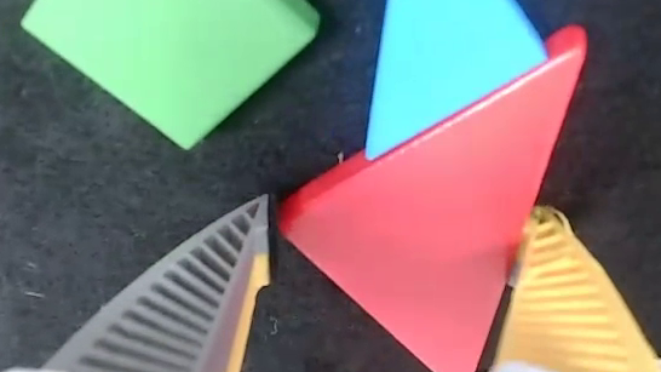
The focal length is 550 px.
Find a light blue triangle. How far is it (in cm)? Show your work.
Pixel: (443, 15)
Edge pixels: (385, 9), (536, 30)
Size in pixels = √((536 − 385)² + (30 − 9)²) = 152 px
Real size ≈ 2.2 cm
Depth = focal length × real size ÷ size in pixels = 550 × 2.2 ÷ 152 = 8.0 cm
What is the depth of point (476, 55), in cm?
8.2
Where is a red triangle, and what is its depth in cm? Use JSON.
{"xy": [426, 195], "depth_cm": 10.0}
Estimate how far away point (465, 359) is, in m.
0.13
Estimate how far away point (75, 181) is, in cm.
12.1
